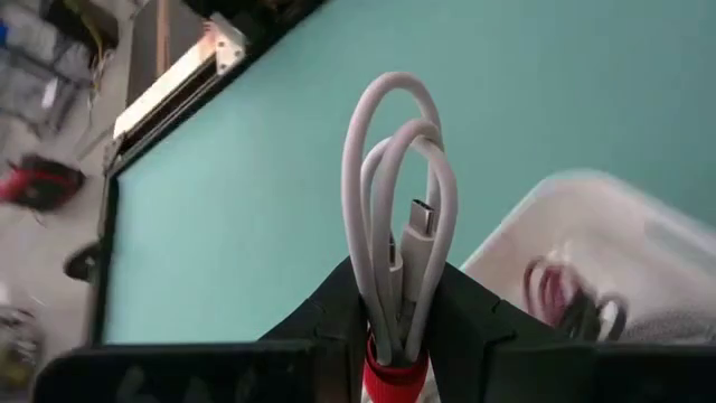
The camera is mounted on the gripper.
Hey, which is nearer the camera, the spot at (303,241) or the spot at (68,123)?
Options: the spot at (68,123) | the spot at (303,241)

the spot at (303,241)

distance from camera to the spot at (383,61)?
Options: 58 cm | 38 cm

38 cm

How far from the camera would you say the spot at (93,49) is?
Options: 76 cm | 160 cm | 338 cm | 712 cm

338 cm

please estimate depth for the spot at (53,241)
Options: 63 cm | 129 cm | 263 cm

263 cm

What is the depth value of the spot at (66,124)?
Options: 213 cm | 332 cm

332 cm

